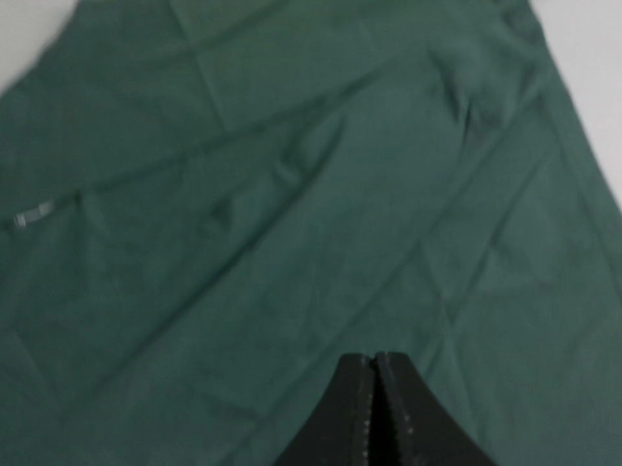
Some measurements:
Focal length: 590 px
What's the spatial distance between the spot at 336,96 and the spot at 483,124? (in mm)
119 millimeters
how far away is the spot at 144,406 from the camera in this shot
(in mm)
424 millimeters
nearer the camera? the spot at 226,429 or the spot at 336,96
the spot at 226,429
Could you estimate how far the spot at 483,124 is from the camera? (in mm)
439 millimeters
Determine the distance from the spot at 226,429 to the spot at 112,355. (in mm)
105 millimeters
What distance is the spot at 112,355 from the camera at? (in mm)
445 millimeters
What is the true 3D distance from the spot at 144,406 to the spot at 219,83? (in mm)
262 millimeters
